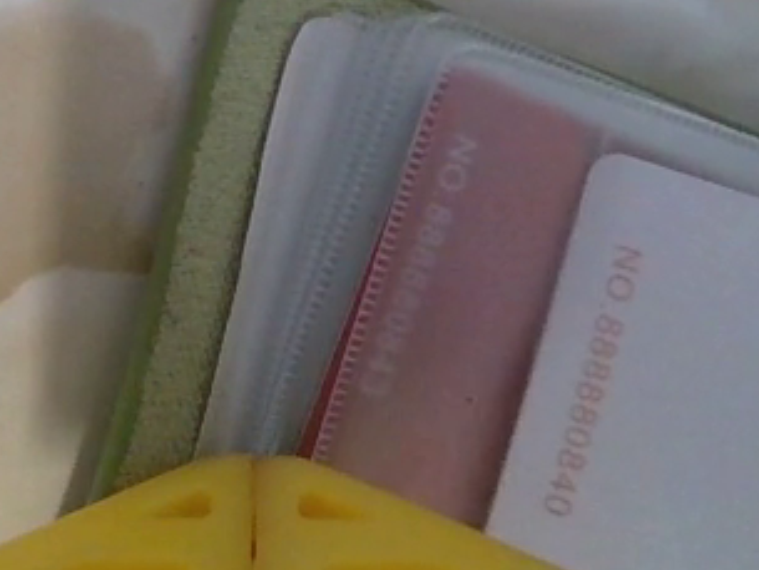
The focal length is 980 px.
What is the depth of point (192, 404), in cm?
9.3
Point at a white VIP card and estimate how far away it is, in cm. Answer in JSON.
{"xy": [735, 439], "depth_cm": 9.9}
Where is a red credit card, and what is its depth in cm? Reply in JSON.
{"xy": [424, 384], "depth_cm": 9.6}
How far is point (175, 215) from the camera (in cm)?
9.3
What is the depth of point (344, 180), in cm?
9.6
